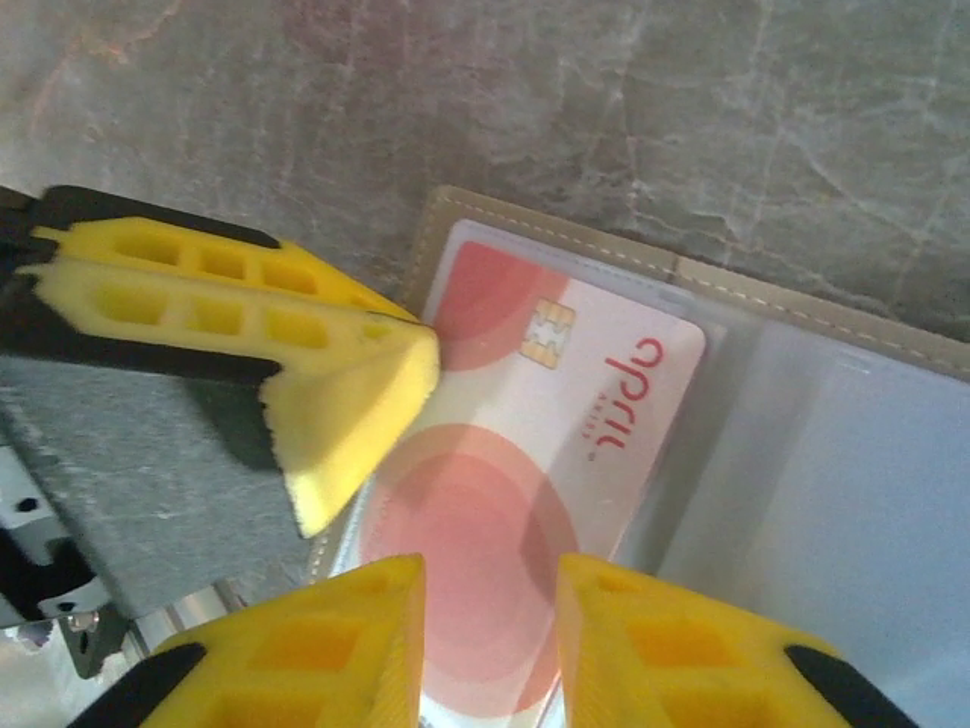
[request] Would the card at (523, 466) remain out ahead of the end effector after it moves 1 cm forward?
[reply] Yes.
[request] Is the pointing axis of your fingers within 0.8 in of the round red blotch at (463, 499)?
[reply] Yes.
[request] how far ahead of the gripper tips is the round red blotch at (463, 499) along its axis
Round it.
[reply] 3 cm.
